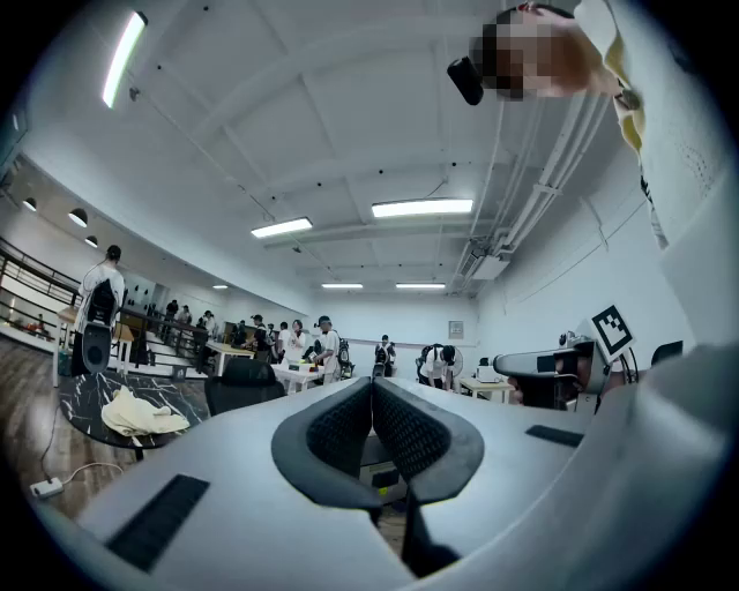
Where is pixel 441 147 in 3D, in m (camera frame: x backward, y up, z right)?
(-2.142, 2.260, 1.085)

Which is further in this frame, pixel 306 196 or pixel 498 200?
pixel 306 196

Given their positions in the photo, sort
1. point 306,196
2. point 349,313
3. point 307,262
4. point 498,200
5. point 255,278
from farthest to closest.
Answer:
1. point 349,313
2. point 307,262
3. point 255,278
4. point 306,196
5. point 498,200

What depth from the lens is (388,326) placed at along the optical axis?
22.340 ft

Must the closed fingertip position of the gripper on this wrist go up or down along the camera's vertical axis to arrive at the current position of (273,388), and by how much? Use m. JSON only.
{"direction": "down", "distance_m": 0.690}

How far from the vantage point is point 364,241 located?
464.5 cm

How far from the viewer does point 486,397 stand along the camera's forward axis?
4437 millimetres

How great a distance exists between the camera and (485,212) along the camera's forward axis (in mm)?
3160

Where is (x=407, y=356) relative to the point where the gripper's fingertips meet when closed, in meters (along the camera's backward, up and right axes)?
(-6.268, -2.405, 1.338)

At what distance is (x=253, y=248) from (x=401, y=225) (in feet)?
13.79

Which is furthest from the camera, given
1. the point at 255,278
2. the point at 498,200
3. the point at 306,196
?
the point at 255,278

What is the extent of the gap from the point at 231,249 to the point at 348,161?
366.1 cm

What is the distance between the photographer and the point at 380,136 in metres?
2.14

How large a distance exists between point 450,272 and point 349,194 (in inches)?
162.95

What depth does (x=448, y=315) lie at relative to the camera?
6.49m

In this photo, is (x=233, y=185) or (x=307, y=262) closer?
(x=233, y=185)

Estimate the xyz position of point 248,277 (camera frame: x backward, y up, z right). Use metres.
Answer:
(-4.390, 0.415, -3.525)

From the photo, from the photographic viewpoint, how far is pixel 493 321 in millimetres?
4648

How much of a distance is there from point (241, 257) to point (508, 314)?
7198 mm

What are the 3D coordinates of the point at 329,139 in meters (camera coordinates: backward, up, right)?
(-2.209, 2.442, -0.672)

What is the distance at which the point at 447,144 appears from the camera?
2082 mm

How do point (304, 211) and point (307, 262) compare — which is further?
point (307, 262)

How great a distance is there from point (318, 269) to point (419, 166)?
15.930 ft

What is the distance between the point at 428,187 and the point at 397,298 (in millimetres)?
4726

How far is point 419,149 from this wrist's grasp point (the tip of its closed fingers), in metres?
3.23

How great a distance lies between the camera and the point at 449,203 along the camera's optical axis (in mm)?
2098

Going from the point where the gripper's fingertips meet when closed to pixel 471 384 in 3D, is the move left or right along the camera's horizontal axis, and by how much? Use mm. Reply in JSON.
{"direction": "right", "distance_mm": 1770}
